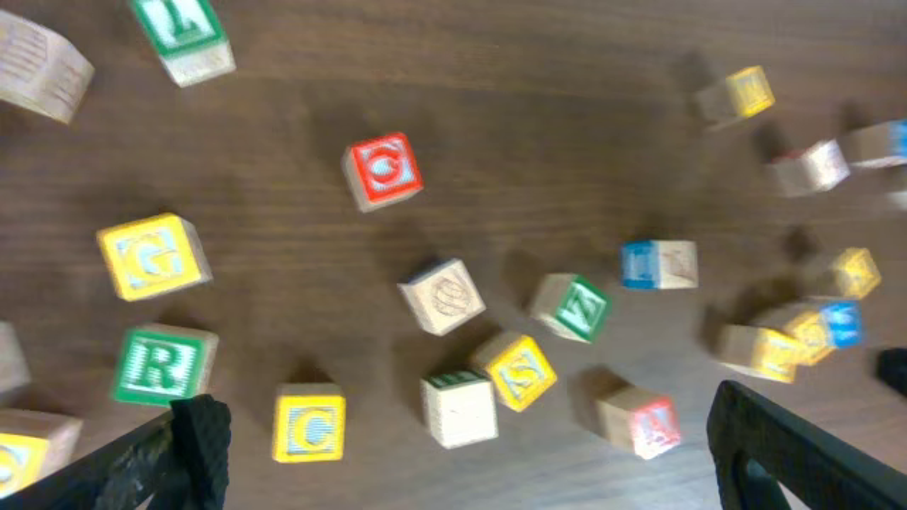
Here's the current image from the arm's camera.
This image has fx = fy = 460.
Q1. Is the cube located at (309, 412) still farther away than 130 mm along the line the tool tip is pointing?
A1. no

Q2. Tell me the gap between the fingertips and the block located at (152, 252). Tell me briefly.
A2. Looks like 171 mm.

Q3. Need the left-right offset of the cube located at (309, 412) wrt the fingertips. Tell me briefly.
A3. Just about 67 mm left.

